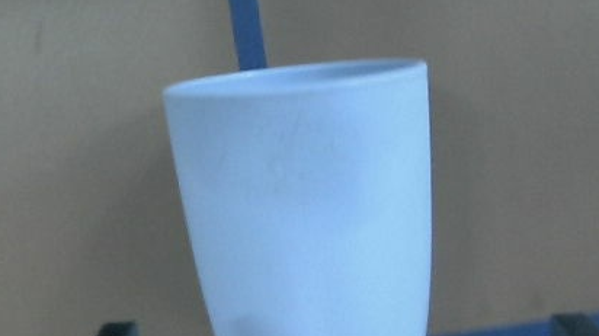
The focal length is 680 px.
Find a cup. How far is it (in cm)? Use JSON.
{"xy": [304, 160], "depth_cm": 16.5}
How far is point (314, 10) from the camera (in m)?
0.241
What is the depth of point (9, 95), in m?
0.233
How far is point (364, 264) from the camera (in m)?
0.171
